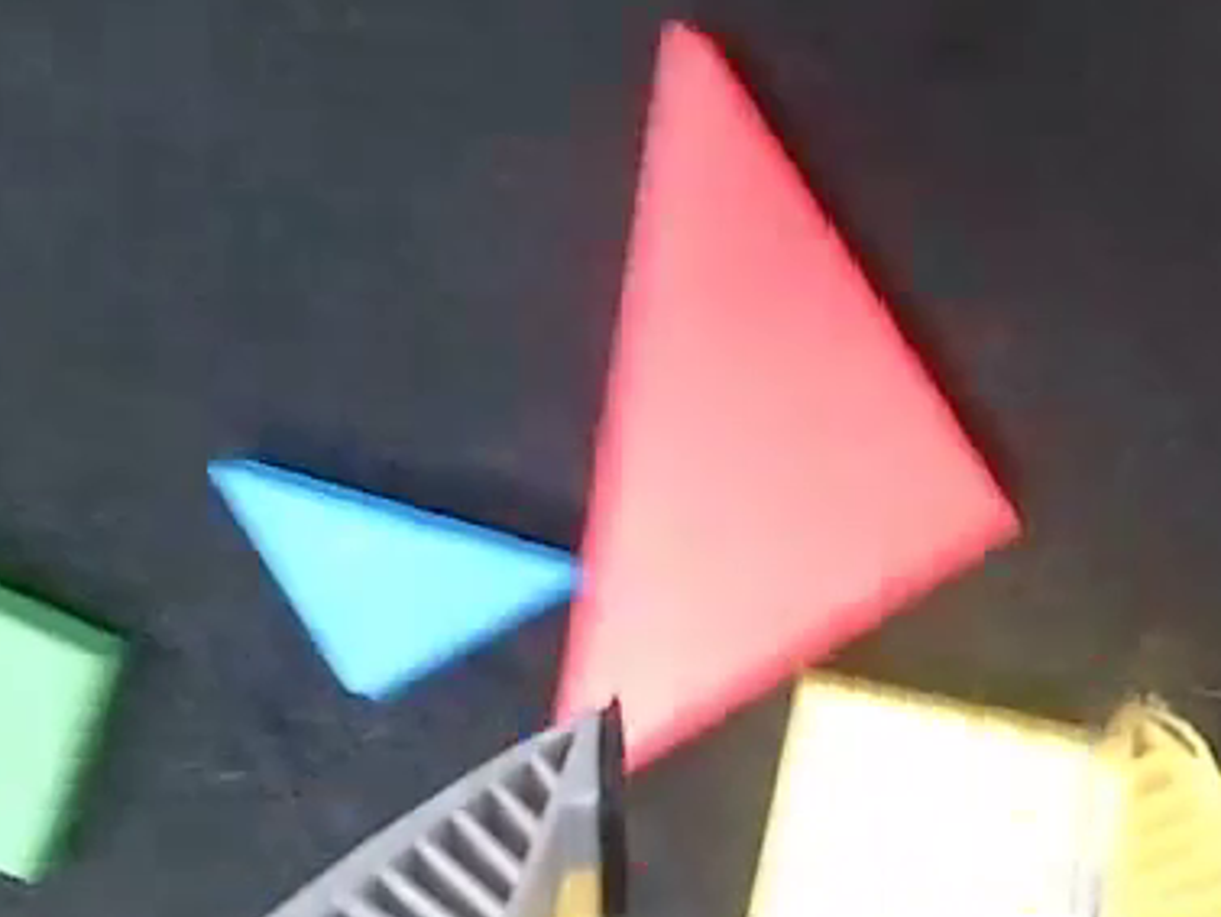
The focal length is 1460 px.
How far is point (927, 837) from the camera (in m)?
0.191
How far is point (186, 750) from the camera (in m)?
0.213
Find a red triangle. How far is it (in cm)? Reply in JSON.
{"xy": [795, 484], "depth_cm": 18.7}
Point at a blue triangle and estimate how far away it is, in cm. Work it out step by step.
Pixel: (396, 584)
Opposite edges: (346, 683), (399, 503)
Size in pixels = sqrt((399 - 346)^2 + (683 - 503)^2) = 188 px
Real size: about 2.5 cm
Distance from the camera = focal length * real size / size in pixels = 1460 * 2.5 / 188 = 19.4 cm
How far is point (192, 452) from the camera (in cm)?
20.6
